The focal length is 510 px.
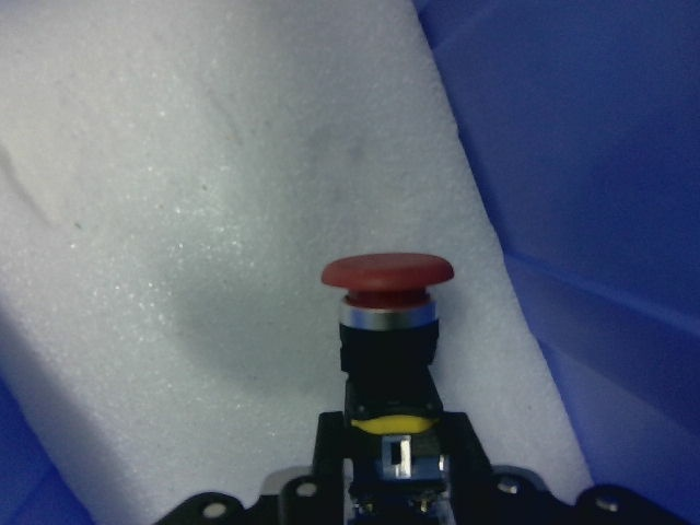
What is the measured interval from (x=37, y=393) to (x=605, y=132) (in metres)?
0.19

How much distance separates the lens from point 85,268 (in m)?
0.17

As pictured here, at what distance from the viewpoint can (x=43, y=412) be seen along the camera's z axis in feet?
0.58

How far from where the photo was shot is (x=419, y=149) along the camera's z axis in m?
0.17

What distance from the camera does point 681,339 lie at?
0.10m

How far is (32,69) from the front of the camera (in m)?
0.15

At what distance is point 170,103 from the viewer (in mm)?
162

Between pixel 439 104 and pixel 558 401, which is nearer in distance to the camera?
pixel 439 104

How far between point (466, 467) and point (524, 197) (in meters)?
0.08

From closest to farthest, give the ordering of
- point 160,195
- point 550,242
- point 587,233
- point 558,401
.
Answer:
point 587,233, point 550,242, point 160,195, point 558,401

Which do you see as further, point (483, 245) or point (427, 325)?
point (483, 245)

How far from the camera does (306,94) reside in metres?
0.17

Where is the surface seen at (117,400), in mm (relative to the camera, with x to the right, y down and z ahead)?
(-86, 49, 181)

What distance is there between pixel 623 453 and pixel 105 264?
18.1cm

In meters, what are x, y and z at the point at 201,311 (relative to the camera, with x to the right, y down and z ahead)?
(-0.055, 0.017, 0.178)

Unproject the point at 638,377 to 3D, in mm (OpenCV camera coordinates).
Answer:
(72, 29, 131)

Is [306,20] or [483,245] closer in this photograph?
[306,20]

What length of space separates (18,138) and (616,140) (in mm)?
169

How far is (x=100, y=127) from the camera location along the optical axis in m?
0.16

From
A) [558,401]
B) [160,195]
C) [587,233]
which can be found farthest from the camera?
[558,401]

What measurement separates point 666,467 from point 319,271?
11.9 cm

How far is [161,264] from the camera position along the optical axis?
17.3 centimetres

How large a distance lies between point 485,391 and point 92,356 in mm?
145
